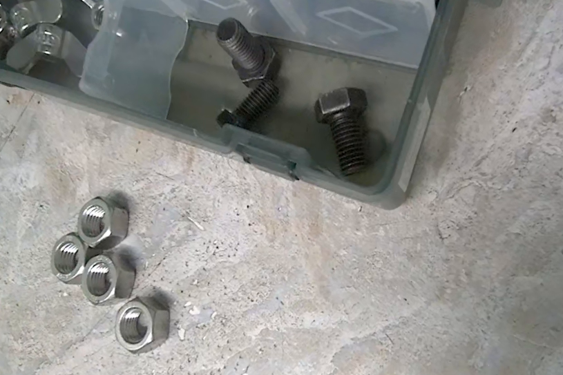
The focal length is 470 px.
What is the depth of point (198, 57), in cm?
25.7
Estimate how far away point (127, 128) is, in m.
0.269
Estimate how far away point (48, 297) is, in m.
0.270
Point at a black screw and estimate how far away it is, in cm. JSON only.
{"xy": [340, 108], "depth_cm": 20.2}
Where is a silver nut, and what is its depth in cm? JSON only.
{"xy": [110, 277], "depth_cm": 25.1}
